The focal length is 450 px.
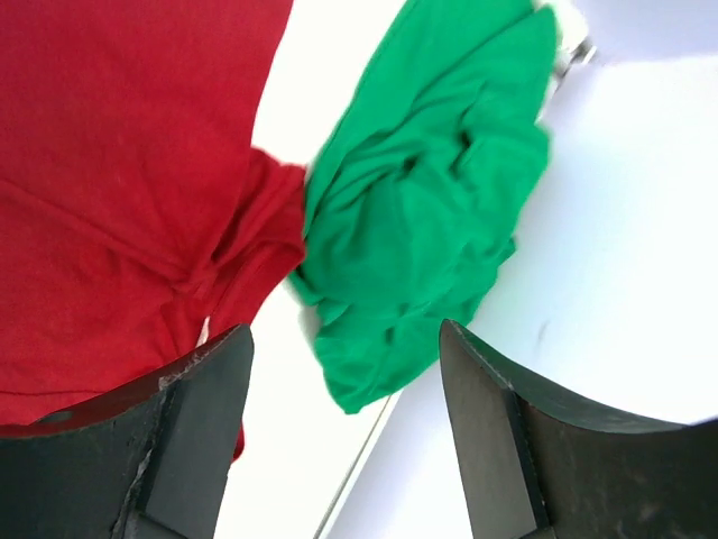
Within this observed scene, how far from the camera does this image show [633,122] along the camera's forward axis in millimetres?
379

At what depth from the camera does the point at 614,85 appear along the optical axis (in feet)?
1.319

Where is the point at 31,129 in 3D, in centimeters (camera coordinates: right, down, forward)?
(-15.0, -6.5, 19.9)

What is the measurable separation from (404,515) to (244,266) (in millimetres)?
286

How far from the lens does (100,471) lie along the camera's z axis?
2.45 inches

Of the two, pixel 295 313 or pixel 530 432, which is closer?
pixel 530 432

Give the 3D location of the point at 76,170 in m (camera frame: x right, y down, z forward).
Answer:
(-0.138, -0.050, 0.212)

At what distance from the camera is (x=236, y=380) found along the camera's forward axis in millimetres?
126

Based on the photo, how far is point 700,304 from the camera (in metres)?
0.305

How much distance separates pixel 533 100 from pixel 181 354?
1.105 feet

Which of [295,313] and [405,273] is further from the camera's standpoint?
[295,313]

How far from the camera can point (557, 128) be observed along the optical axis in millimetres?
424

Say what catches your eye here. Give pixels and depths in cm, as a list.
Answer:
- red sleeve (112, 170): 21.9 cm
- crumpled green t-shirt (426, 202): 28.9 cm

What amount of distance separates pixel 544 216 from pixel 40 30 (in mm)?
379

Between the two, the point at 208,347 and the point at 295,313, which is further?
the point at 295,313

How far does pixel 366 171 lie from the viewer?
28.8cm

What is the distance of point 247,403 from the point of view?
321mm
